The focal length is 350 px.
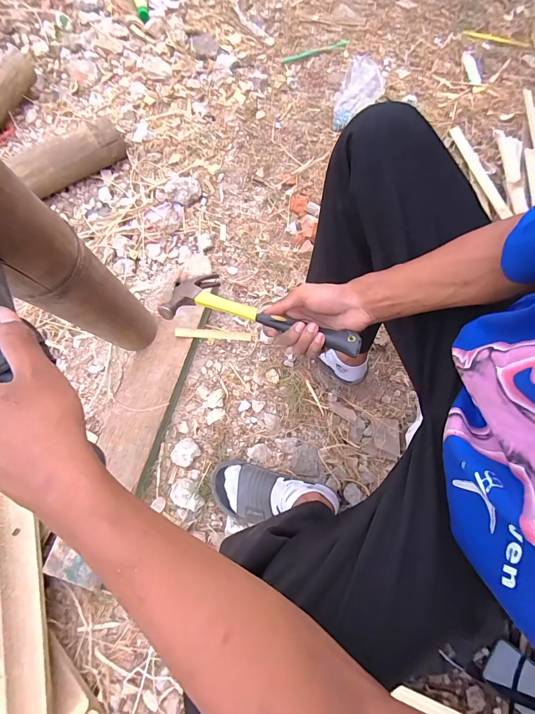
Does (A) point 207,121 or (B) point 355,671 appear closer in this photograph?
(B) point 355,671

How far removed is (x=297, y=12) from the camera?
1.122m

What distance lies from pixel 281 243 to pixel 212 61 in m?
0.694

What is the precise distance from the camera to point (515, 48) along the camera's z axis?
3.485 ft

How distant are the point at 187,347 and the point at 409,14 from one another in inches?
51.43

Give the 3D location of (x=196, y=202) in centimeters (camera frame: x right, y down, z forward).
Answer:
(-18.9, -41.2, 92.4)

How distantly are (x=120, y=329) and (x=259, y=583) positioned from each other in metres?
0.488

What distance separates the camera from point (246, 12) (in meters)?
1.142

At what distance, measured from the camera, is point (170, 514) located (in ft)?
2.350

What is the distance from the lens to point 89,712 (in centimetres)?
63.2

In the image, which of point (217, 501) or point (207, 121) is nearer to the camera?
point (217, 501)

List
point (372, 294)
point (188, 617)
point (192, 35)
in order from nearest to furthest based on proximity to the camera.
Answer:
1. point (188, 617)
2. point (372, 294)
3. point (192, 35)

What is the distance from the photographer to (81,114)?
1.029 metres

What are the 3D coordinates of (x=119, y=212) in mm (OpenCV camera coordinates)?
(-387, -379, 916)

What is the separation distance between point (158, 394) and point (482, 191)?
3.054ft

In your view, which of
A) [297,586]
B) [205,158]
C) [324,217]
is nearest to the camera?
[297,586]

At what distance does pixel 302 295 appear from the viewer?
42.2cm

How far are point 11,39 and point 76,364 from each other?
1.110 meters

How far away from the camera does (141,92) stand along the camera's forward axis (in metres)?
1.038

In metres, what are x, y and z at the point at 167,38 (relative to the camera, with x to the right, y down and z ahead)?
(-0.314, -1.008, 1.092)

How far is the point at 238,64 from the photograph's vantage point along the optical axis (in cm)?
106.7

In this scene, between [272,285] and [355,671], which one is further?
[272,285]

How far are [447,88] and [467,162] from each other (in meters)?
0.299
